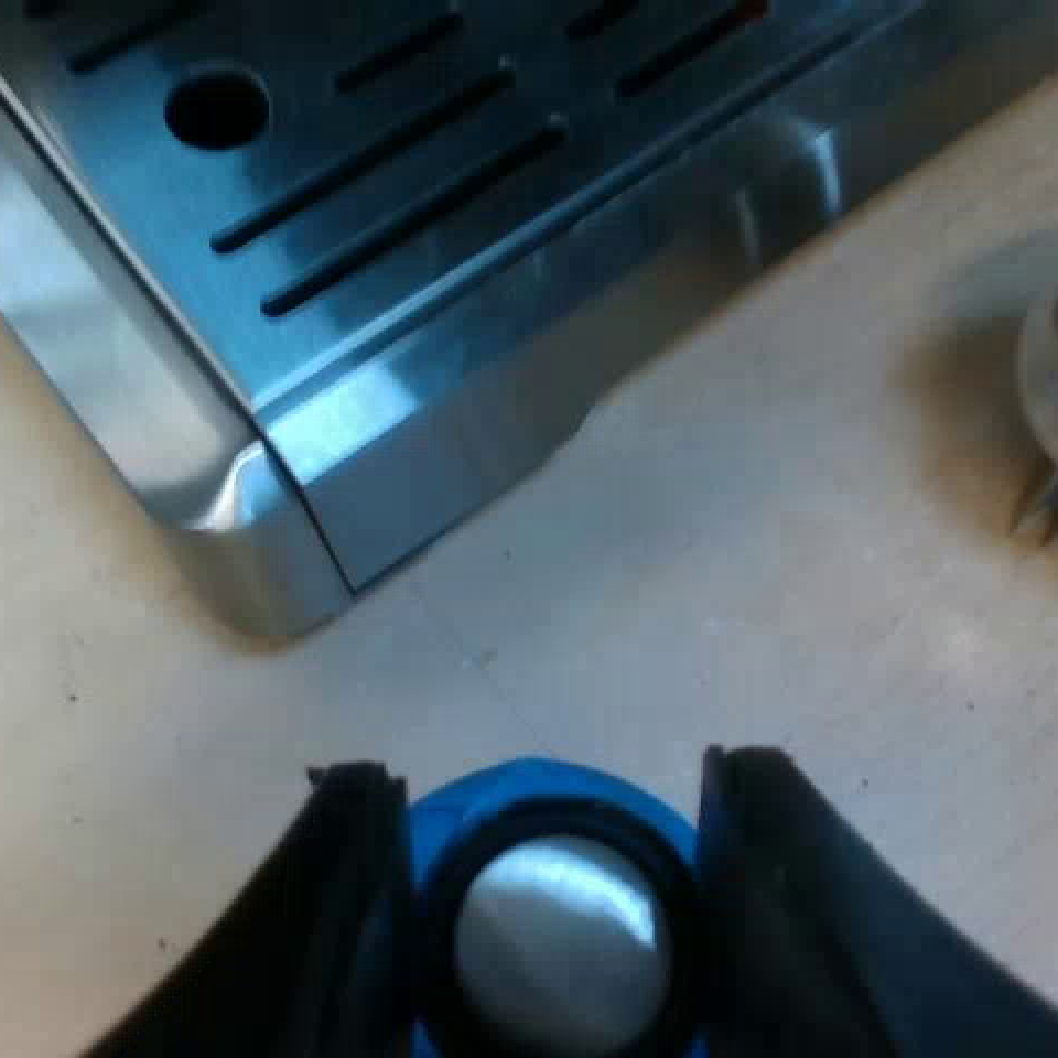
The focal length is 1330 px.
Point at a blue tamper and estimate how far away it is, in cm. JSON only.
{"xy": [554, 926], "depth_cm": 10.7}
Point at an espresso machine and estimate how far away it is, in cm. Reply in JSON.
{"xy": [411, 265], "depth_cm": 23.9}
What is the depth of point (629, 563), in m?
0.28
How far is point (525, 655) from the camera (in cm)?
27.5
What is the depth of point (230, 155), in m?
0.24
